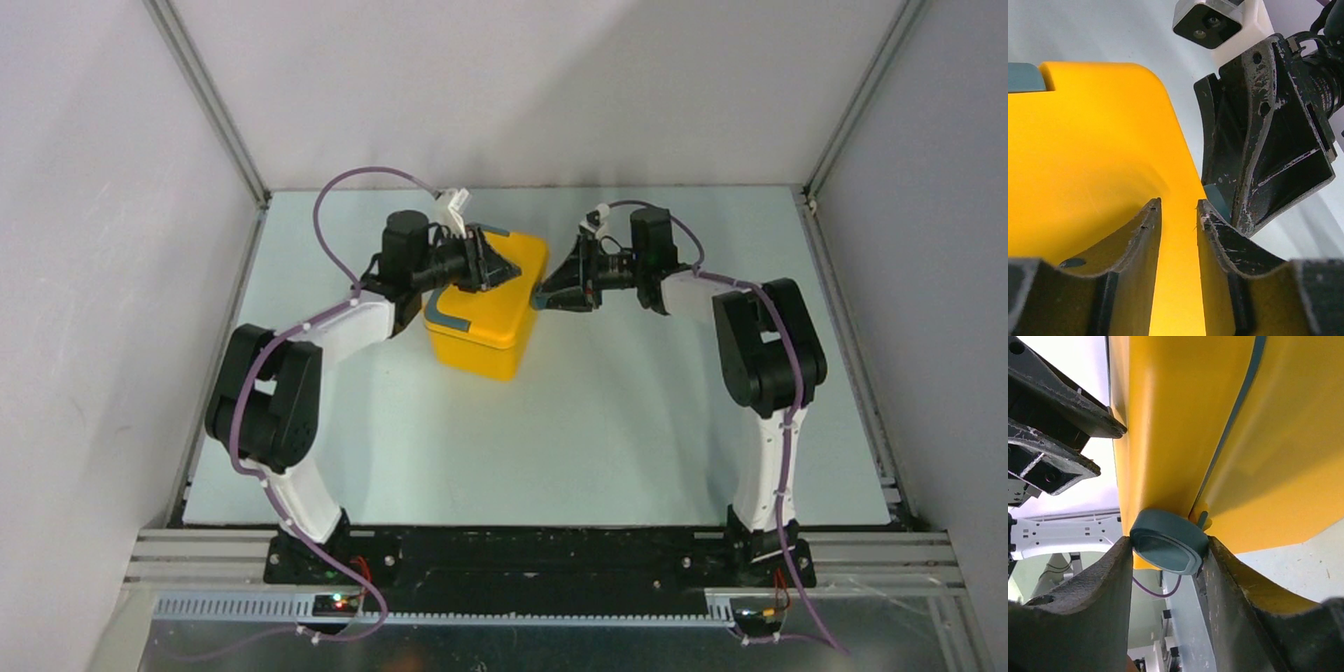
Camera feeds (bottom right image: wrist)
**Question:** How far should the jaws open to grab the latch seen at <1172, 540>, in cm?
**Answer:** 3.3 cm.

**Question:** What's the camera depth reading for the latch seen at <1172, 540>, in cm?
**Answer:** 12.6 cm.

